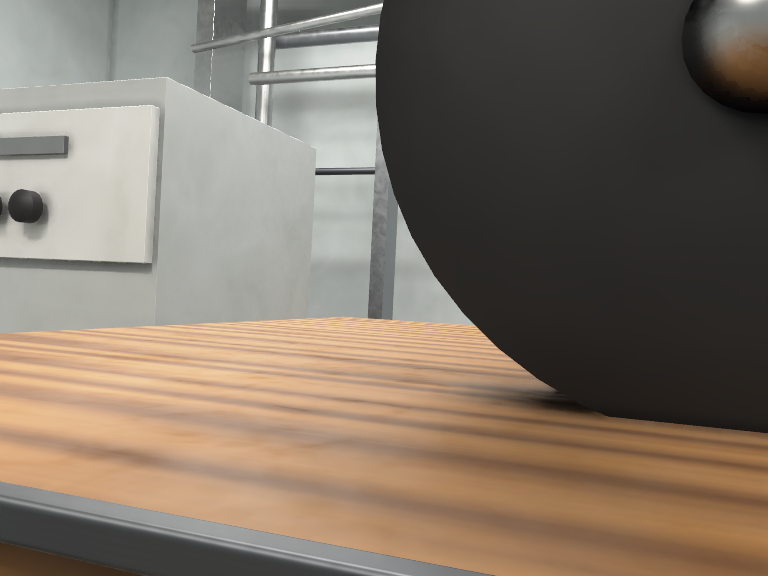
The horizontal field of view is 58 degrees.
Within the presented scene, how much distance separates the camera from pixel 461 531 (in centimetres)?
15.3

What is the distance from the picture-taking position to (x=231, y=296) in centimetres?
263.5

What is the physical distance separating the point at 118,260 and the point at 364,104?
250.1cm

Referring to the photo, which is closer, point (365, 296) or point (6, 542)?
point (6, 542)

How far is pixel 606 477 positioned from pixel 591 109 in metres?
0.182

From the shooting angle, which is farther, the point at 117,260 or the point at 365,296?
the point at 365,296

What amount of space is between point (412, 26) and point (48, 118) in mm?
2338

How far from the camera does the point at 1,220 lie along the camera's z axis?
7.891ft

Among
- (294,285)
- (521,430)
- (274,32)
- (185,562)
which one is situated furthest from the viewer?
(274,32)

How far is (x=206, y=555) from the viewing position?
0.127 metres

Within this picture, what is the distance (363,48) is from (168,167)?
246.9cm

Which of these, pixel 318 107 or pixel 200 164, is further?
pixel 318 107

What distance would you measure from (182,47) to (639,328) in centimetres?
508.4

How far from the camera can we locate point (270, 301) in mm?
2916

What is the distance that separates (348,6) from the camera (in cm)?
442.1

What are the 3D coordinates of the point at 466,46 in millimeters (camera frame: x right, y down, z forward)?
(40, -119, 341)

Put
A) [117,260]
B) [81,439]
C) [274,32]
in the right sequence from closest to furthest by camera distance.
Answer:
[81,439]
[117,260]
[274,32]

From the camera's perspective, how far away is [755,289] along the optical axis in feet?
0.968

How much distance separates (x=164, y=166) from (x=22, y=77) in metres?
2.807

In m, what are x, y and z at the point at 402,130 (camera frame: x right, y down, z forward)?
(0.009, -0.080, 0.351)

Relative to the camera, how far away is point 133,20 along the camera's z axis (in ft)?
16.421

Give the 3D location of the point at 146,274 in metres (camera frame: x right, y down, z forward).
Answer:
(-0.766, -0.044, 2.238)

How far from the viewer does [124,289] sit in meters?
2.267
